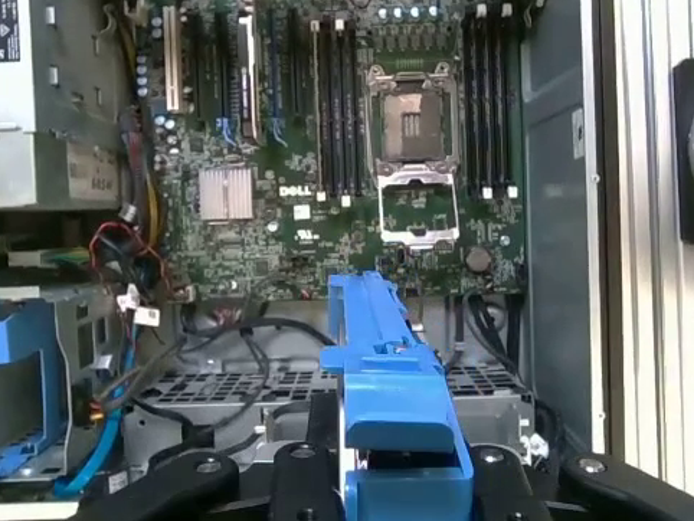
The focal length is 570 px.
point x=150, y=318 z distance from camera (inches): 17.5
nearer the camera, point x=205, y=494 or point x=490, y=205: point x=205, y=494
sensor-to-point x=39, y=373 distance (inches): 17.3
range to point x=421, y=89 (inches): 18.7
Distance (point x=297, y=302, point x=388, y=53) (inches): 8.8
